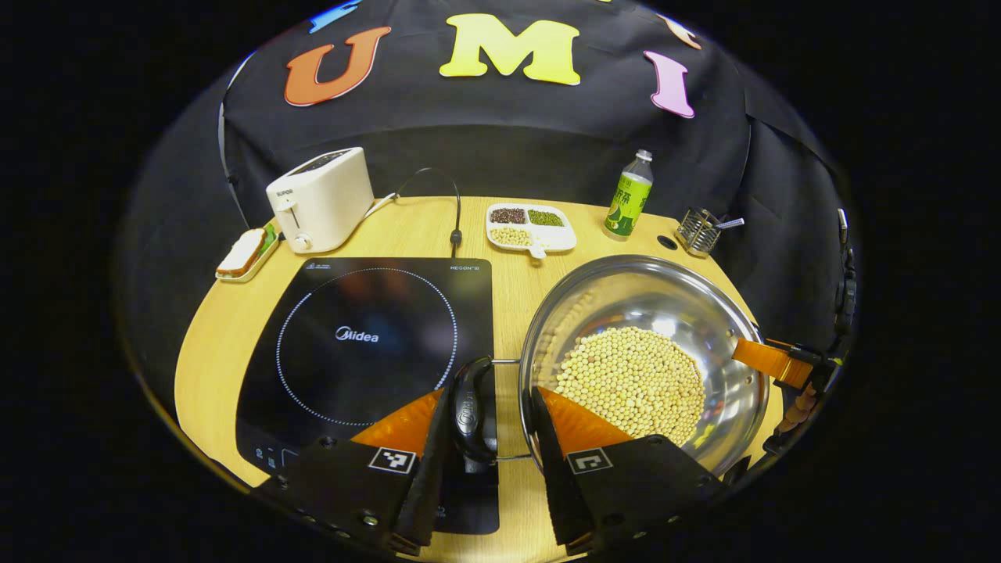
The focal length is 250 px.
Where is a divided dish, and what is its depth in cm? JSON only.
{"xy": [532, 228], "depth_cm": 38.1}
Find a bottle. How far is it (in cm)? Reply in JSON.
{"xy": [629, 195], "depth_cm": 33.8}
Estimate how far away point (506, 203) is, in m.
0.44
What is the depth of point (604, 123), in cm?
44.1
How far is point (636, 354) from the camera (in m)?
0.21
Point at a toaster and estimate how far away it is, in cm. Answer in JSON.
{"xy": [321, 199], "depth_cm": 27.5}
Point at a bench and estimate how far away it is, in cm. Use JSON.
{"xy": [508, 281], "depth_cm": 31.0}
